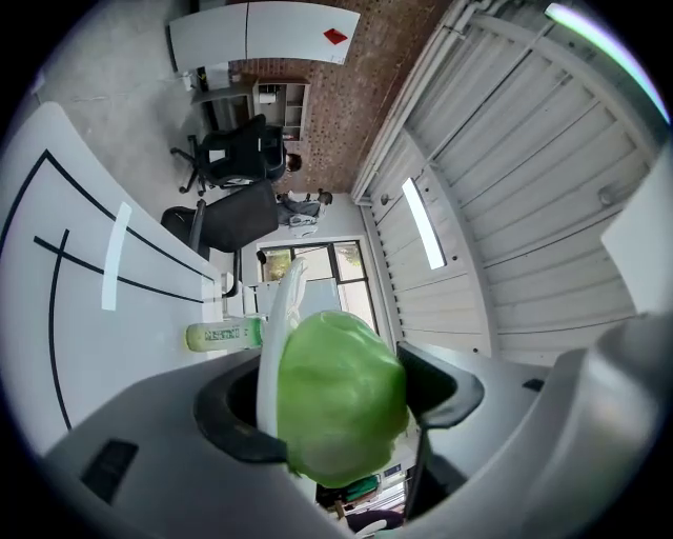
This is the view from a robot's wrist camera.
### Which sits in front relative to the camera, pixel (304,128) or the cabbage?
the cabbage

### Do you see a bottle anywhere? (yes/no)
yes

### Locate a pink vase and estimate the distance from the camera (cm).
I can't find the pink vase in this picture.

